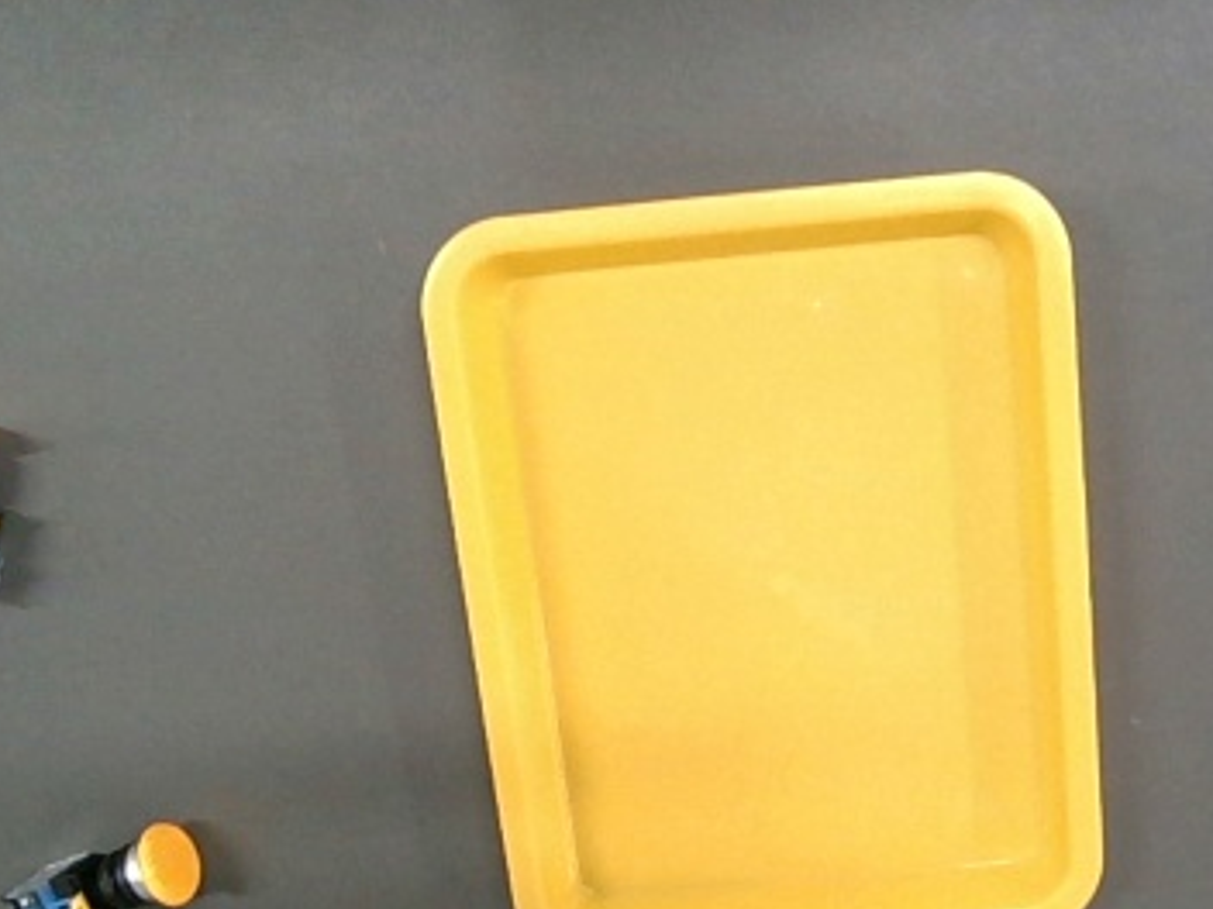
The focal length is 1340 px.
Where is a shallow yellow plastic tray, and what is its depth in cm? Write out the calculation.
Position in the image: (766, 428)
Edges: (467, 601), (1082, 547)
Apparent size = sqrt((1082 - 467)^2 + (601 - 547)^2) = 617 px
True size: about 26.4 cm
Depth = focal length * true size / apparent size = 1340 * 26.4 / 617 = 57.3 cm
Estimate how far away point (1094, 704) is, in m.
0.606
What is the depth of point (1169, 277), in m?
0.566
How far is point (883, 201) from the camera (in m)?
0.538
